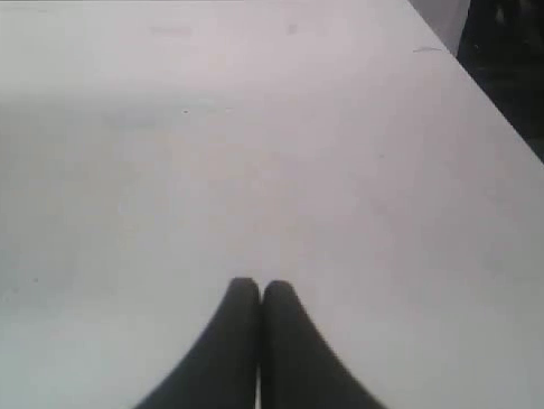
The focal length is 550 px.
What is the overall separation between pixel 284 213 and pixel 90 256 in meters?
0.129

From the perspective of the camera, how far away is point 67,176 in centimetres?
40.4

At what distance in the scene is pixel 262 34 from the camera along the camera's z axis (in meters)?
0.605

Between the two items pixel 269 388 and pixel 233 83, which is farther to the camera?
pixel 233 83

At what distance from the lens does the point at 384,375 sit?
286 mm

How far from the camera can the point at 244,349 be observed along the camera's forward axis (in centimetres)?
8.7

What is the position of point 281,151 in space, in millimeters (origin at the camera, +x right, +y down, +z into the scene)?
(8, -42, 433)

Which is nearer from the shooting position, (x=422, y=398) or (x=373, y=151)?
(x=422, y=398)

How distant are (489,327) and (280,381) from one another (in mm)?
261

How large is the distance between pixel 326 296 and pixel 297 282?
0.019 m

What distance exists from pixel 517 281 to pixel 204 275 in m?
0.186

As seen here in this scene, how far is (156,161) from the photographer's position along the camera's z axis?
41.9 centimetres

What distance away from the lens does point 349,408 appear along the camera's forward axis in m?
0.073

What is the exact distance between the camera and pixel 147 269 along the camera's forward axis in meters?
0.338

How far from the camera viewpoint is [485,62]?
2120 millimetres

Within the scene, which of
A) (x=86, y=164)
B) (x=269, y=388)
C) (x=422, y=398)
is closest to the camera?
(x=269, y=388)

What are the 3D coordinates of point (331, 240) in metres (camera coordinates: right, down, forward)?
(0.039, 0.023, 0.360)

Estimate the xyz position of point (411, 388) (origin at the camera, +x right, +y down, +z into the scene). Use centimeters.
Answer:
(6.9, 9.0, 28.2)

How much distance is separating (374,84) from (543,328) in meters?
0.281

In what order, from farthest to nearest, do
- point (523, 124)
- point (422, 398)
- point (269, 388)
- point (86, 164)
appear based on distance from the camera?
1. point (523, 124)
2. point (86, 164)
3. point (422, 398)
4. point (269, 388)

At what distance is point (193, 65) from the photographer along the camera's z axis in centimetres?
54.1

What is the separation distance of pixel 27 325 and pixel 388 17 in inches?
20.57
